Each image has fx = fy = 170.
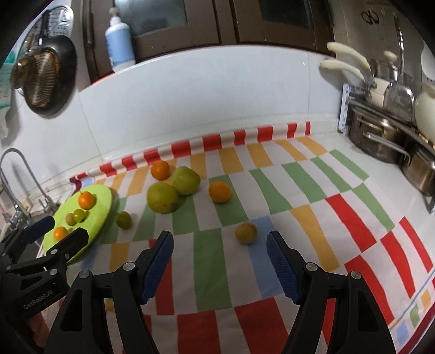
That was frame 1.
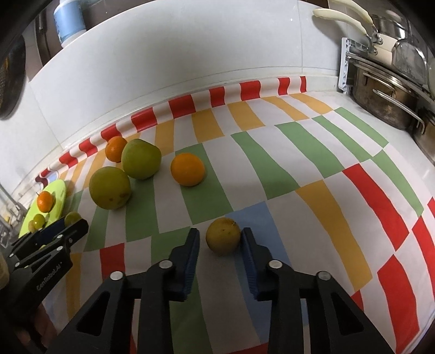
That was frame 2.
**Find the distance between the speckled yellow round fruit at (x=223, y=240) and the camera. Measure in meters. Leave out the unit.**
0.107

